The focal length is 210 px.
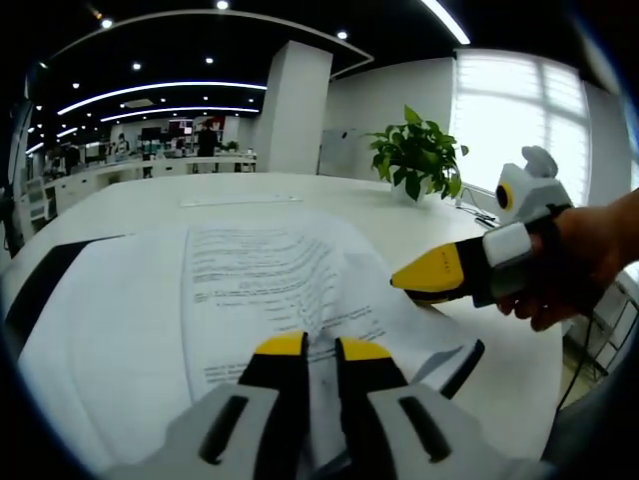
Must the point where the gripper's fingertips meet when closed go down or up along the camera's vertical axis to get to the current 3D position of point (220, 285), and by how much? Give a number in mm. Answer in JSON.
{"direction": "up", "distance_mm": 22}

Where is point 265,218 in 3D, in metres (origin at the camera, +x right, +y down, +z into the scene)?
(-0.096, -0.035, 0.346)

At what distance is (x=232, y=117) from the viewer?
564.2 centimetres

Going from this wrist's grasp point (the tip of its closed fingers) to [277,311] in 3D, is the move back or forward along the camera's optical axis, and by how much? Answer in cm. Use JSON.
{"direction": "forward", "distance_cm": 2.0}

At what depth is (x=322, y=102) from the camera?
8.463 feet

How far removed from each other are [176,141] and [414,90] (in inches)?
182.90

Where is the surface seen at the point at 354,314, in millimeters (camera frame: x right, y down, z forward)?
(24, 53, 141)

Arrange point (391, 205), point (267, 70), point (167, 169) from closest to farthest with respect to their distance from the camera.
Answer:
point (391, 205) < point (167, 169) < point (267, 70)

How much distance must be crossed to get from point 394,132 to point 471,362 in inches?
30.94

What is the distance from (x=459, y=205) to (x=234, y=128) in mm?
6995

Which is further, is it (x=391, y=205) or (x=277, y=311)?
(x=391, y=205)

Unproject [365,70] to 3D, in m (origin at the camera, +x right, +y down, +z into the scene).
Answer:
(0.776, -2.967, 2.751)

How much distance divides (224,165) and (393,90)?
3.861 m

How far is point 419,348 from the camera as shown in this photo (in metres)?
0.114

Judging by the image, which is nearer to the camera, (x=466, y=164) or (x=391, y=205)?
(x=391, y=205)

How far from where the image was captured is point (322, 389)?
8.9cm

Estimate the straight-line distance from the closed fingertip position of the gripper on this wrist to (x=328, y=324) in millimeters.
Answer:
16

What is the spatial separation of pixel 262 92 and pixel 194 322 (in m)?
6.832

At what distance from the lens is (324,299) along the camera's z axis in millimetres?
154

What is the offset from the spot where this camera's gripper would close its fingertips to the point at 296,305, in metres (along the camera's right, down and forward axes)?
(-0.022, -0.011, 0.029)

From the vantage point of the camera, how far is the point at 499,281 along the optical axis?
0.325 ft

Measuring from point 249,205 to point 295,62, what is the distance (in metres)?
2.897

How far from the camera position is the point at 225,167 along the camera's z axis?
4315mm

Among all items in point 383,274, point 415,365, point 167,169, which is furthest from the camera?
point 167,169

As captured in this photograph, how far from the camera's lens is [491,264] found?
0.321ft

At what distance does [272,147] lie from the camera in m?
2.514

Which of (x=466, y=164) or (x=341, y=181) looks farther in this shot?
(x=466, y=164)
